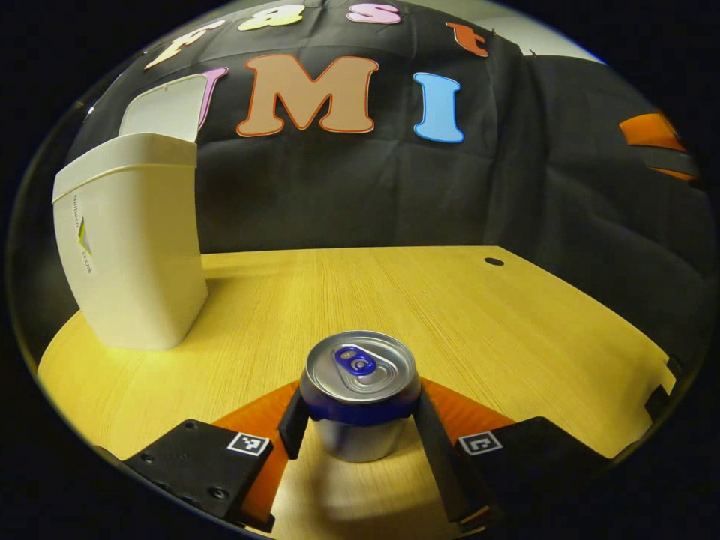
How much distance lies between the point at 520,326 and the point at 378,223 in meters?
0.447

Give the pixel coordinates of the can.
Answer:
(359, 396)

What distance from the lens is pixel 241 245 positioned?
56.6 centimetres

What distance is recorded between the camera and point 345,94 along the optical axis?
423 millimetres

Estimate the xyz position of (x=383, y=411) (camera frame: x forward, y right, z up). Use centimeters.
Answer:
(9.2, 1.1, -7.5)

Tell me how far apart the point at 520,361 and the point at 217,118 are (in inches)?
30.90

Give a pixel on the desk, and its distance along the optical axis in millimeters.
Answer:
[499, 330], 274 millimeters

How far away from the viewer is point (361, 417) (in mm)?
90

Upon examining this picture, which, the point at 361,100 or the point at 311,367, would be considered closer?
the point at 311,367

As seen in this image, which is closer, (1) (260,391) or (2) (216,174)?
(1) (260,391)

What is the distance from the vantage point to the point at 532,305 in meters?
0.329

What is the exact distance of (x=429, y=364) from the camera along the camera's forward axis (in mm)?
225

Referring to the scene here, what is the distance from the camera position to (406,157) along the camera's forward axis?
53.2 centimetres

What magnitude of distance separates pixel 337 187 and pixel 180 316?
1.525ft

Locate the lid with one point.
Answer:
(161,109)

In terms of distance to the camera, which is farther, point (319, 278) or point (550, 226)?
point (550, 226)

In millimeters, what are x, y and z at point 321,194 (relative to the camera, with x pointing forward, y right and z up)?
(548, -94, 209)

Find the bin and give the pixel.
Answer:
[127, 239]

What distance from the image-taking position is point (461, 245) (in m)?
0.671

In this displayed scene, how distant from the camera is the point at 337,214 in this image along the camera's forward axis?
581 millimetres

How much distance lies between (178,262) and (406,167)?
54.4 centimetres
